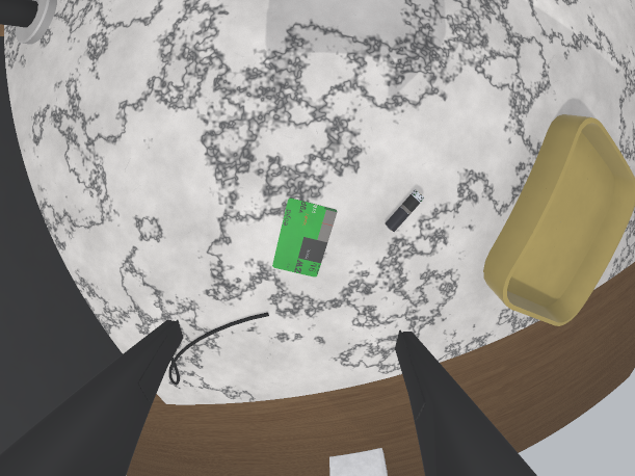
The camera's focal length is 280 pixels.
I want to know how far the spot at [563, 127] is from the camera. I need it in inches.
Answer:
approx. 9.1 inches
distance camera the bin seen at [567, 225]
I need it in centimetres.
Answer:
approx. 30.8 centimetres
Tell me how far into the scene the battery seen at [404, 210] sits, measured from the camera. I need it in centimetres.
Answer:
approx. 28.6 centimetres
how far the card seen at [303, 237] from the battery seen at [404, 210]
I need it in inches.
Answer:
approx. 4.4 inches
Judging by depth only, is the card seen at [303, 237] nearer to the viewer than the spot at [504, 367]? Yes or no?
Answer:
yes
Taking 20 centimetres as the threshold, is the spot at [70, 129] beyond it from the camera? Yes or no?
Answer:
yes
